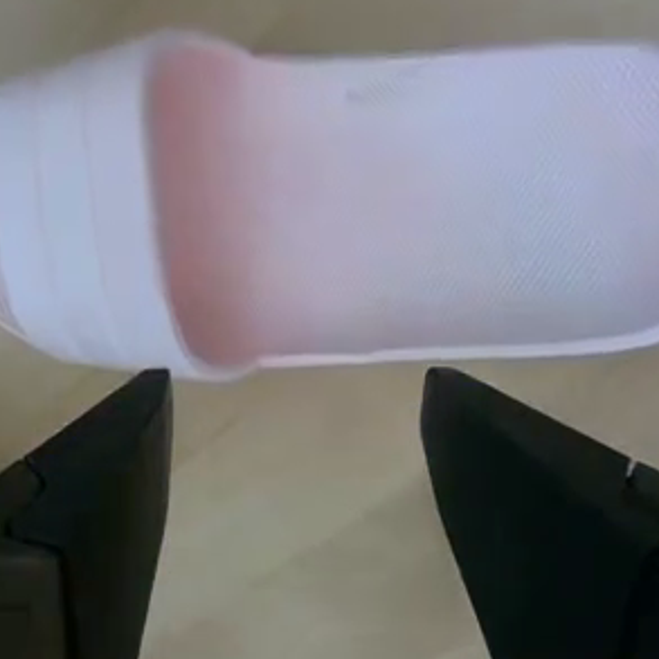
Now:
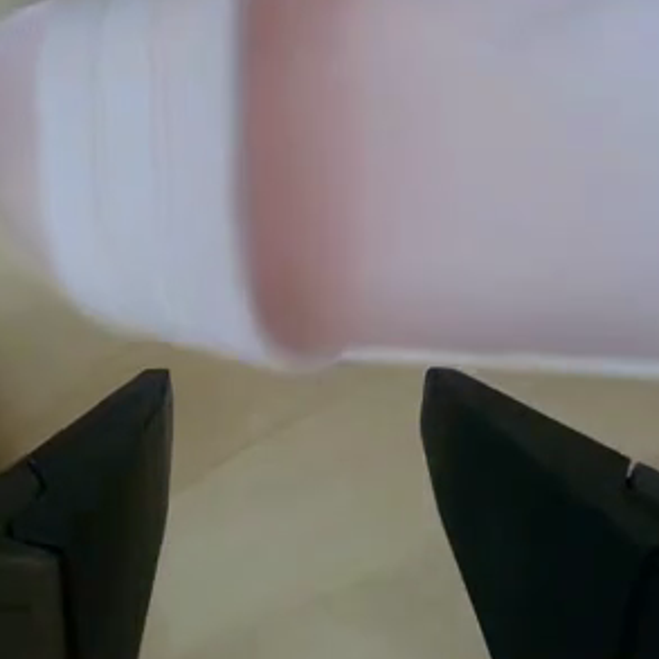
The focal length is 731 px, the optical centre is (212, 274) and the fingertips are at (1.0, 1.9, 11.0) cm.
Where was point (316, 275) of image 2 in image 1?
[228, 303]
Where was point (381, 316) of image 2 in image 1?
[283, 330]
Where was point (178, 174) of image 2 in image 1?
[109, 230]
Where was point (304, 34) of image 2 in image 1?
[200, 109]
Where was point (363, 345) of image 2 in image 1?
[272, 354]
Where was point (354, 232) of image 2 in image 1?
[256, 265]
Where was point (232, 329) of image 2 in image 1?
[165, 353]
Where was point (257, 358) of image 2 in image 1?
[189, 374]
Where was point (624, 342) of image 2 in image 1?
[461, 332]
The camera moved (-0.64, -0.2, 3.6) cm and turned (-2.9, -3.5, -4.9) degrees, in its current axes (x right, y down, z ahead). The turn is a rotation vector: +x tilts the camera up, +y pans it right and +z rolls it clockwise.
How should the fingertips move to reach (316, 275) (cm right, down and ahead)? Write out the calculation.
In image 1: (228, 303)
Lens distortion: small
Without the rotation = (228, 303) rotated by (2.9, 3.5, 4.9) degrees = (272, 269)
Disparity in x = 272 - 316 = -44 px
Pixels from centre = 272 - 212 = 60 px
Depth = (focal length · move right - pixels from centre · move ahead) / disparity = (731 · (-0.64) - 60 · 3.6) / (-44) = (-467.84 - 216) / (-44) = -683.84 / (-44) = 15.5 cm
Right of the camera = (x - centre x) · depth / focal length = (316 - 212) · 15.5 / 731 = 2.2 cm
Down from the camera = (y - centre y) · depth / focal length = (275 - 274) · 15.5 / 731 = 0.0 cm
Offset = (right, down, depth) - fingertips = (2.2, 0.0, 15.5) - (1.0, 1.9, 11.0) = (1.2, -1.9, 4.5) cm
Between the fingers? no
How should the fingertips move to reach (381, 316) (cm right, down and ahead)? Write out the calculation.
In image 1: (283, 330)
Lens distortion: small
Without the rotation = (283, 330) rotated by (2.9, 3.5, 4.9) degrees = (325, 301)
Disparity in x = 325 - 381 = -56 px
Pixels from centre = 325 - 212 = 113 px
Depth = (focal length · move right - pixels from centre · move ahead) / disparity = (731 · (-0.64) - 113 · 3.6) / (-56) = (-467.84 - 406.8) / (-56) = -874.64 / (-56) = 15.6 cm
Right of the camera = (x - centre x) · depth / focal length = (381 - 212) · 15.6 / 731 = 3.6 cm
Down from the camera = (y - centre y) · depth / focal length = (316 - 274) · 15.6 / 731 = 0.9 cm
Offset = (right, down, depth) - fingertips = (3.6, 0.9, 15.6) - (1.0, 1.9, 11.0) = (2.6, -1.0, 4.6) cm
Between the fingers? no
